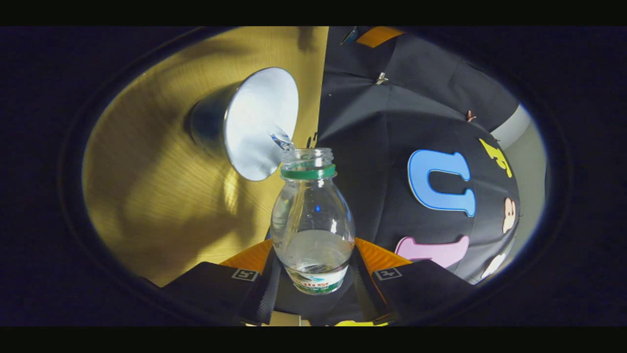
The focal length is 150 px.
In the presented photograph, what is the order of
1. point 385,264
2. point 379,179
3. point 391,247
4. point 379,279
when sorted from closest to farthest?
point 379,279 → point 385,264 → point 391,247 → point 379,179

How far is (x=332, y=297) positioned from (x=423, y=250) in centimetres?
31.5

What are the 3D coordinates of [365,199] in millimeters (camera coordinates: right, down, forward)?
(163, 39, 448)

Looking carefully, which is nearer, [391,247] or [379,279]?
[379,279]

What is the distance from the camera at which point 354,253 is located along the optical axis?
4.32 inches

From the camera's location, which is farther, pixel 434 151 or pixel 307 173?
pixel 434 151

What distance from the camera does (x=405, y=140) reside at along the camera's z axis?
0.46m

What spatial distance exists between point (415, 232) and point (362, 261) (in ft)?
1.25

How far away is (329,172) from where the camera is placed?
0.09 metres

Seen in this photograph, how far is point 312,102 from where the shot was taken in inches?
12.99

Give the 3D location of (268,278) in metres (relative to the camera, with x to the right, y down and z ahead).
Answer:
(-0.029, 0.067, 0.075)

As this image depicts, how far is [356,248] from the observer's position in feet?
0.38

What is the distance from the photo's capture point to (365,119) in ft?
1.71

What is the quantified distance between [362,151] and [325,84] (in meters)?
0.35

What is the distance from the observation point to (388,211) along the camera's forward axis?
40.7 cm

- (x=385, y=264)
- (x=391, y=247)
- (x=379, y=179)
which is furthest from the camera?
(x=379, y=179)

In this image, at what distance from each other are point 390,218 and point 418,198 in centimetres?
12.7

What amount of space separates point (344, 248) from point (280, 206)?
0.06m

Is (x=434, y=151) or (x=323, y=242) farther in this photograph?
(x=434, y=151)

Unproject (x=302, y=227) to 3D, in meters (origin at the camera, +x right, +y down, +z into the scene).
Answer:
(-0.007, 0.028, 0.092)

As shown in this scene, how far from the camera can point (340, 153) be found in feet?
1.94

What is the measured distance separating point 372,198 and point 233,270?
44.3 centimetres

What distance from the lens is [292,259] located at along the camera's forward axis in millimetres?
95
